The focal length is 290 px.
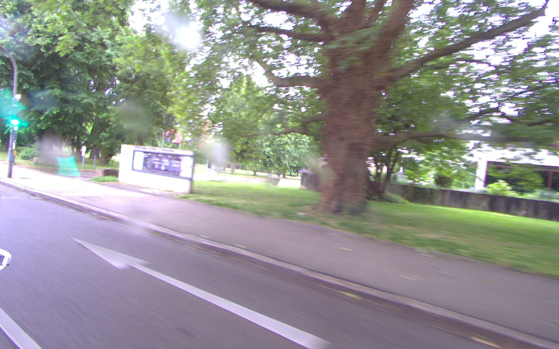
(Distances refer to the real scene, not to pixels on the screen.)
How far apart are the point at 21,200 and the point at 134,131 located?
60.1 feet

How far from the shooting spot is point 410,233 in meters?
7.60

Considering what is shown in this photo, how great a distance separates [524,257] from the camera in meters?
6.42

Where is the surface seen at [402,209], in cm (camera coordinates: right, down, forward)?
(691, 146, 1627)

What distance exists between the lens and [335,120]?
8.04 meters

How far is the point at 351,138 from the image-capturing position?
26.1ft

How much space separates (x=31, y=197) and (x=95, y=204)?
8.42ft

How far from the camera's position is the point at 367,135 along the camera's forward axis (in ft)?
27.8

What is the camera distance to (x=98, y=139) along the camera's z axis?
24.8 meters

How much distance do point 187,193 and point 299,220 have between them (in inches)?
223

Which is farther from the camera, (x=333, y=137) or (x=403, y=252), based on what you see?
(x=333, y=137)

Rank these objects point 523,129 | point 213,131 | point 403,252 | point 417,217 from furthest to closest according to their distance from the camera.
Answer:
point 213,131
point 417,217
point 523,129
point 403,252

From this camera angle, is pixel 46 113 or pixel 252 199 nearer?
pixel 252 199

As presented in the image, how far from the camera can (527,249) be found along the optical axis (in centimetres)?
748

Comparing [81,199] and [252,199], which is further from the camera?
[252,199]

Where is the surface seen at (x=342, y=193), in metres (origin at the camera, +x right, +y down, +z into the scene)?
(2.01, 0.36, 9.41)

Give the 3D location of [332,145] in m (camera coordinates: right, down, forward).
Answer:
(1.56, -1.06, 8.65)

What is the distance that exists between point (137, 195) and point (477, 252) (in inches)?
433

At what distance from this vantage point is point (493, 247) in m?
7.10

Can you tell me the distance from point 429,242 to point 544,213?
19353 millimetres

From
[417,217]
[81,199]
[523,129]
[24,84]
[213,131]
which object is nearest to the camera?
[523,129]

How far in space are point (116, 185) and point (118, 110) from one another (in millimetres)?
10854

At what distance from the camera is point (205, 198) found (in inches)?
440
